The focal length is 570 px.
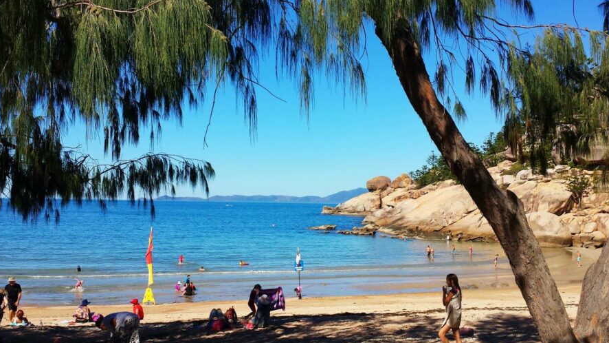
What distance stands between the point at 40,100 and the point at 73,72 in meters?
1.13

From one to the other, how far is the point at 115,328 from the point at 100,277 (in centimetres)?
2193

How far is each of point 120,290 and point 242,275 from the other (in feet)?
23.4

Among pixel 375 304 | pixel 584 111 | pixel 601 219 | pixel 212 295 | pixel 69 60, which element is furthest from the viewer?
pixel 601 219

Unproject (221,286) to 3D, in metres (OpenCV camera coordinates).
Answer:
(-3.61, 4.98, 25.02)

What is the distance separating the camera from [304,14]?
3863mm

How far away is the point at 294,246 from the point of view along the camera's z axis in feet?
159

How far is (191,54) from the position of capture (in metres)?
3.30

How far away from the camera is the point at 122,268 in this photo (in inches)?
1249

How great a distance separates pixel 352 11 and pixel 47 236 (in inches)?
2339

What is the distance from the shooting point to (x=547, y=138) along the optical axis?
4829 mm

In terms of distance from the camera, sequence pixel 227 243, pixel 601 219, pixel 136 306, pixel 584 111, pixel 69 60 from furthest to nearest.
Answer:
pixel 227 243, pixel 601 219, pixel 136 306, pixel 584 111, pixel 69 60

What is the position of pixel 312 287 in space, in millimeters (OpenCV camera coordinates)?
(328, 4812, 23889)

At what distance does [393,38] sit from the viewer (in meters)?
4.04

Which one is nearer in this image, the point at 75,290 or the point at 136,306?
the point at 136,306

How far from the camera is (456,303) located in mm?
6646

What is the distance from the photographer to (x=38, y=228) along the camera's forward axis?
69285mm

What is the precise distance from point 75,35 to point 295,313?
1308 centimetres

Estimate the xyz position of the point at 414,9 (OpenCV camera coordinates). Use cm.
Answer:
(70, -103, 364)

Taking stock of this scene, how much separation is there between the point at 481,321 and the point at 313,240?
1797 inches

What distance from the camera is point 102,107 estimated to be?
125 inches

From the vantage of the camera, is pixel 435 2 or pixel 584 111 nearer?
pixel 435 2

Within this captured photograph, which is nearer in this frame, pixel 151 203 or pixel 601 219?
pixel 151 203
